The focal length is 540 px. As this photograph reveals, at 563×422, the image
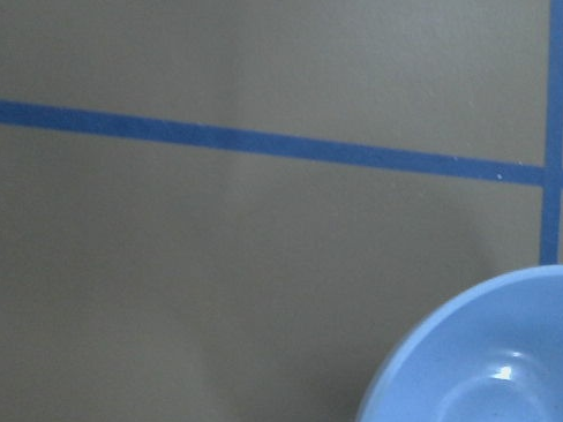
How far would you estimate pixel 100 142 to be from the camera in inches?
9.16

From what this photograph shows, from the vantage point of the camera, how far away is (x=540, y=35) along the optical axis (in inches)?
10.31

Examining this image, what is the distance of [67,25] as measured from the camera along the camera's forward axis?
23.3 cm

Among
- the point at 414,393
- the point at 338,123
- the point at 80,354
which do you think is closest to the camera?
the point at 414,393

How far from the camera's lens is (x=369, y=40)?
0.25 meters

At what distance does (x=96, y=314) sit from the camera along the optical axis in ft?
0.75

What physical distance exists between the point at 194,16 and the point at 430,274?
159 mm

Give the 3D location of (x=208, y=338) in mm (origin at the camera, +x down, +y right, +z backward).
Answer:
(55, -32, -233)

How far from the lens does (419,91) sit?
25.2cm

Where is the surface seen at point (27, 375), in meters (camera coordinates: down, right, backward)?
(0.067, -0.103, -0.223)

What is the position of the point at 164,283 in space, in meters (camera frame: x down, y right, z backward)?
(0.031, -0.050, -0.233)

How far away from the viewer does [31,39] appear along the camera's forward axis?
0.758 ft

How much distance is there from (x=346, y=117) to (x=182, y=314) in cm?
11.5

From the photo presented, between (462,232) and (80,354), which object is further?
(462,232)

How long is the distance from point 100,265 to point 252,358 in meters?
0.08

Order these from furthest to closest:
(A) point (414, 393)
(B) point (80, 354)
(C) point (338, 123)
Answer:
(C) point (338, 123), (B) point (80, 354), (A) point (414, 393)

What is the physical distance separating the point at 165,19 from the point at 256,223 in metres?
0.10

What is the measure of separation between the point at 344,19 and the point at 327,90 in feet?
0.12

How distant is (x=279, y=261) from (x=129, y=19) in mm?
124

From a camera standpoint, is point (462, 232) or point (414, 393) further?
point (462, 232)

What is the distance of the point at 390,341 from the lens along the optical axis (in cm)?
24.3

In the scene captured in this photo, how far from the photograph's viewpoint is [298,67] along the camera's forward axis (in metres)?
0.25
